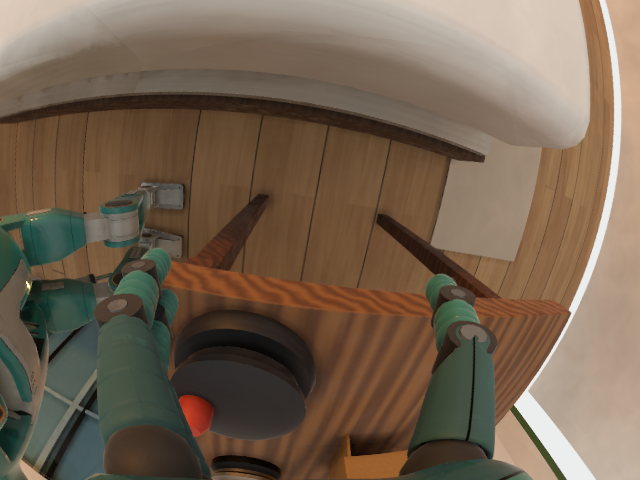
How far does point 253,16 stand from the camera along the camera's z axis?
0.774 ft

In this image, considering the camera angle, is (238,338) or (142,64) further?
(142,64)

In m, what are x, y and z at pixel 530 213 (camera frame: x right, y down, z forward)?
(1.112, -0.140, 1.061)

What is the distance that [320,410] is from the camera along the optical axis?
21.6 cm

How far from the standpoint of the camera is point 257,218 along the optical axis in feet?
2.25

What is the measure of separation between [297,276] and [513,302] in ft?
2.85

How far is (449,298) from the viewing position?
0.337 feet

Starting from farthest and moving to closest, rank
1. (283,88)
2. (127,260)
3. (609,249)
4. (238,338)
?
(609,249) > (127,260) > (283,88) > (238,338)

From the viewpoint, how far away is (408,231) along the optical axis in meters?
0.76

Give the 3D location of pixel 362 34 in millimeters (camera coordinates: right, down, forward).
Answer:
(54, -260, 256)

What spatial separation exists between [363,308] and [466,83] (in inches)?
13.97

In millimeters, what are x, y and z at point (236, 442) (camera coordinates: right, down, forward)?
(-98, 237, 230)

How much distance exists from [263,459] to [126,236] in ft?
1.77

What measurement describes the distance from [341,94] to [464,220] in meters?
0.76

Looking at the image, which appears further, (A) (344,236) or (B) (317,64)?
(A) (344,236)

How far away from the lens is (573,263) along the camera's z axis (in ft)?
4.00

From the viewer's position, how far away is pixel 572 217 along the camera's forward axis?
110.4 cm

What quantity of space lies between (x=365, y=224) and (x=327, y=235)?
0.15 m

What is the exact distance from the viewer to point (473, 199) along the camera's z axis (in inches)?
39.12

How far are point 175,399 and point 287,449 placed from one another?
267 mm

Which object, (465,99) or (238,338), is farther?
(465,99)

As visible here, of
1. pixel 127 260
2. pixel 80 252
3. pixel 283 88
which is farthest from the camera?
pixel 80 252

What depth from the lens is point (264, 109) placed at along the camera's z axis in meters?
0.69
